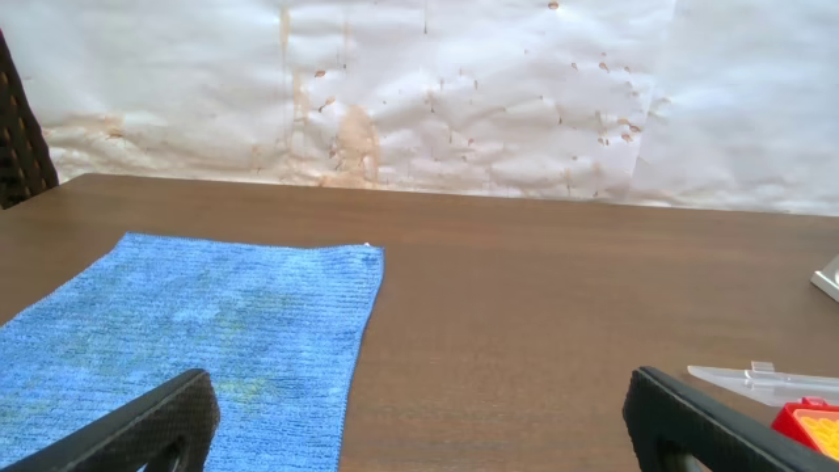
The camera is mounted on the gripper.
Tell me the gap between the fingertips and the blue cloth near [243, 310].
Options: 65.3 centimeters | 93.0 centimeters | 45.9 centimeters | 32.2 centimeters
32.2 centimeters
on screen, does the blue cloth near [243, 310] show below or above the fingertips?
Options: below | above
above
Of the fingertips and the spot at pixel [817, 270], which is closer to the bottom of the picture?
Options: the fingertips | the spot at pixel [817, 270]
the fingertips
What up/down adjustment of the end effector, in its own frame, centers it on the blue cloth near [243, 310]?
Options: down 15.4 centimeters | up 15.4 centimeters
down 15.4 centimeters
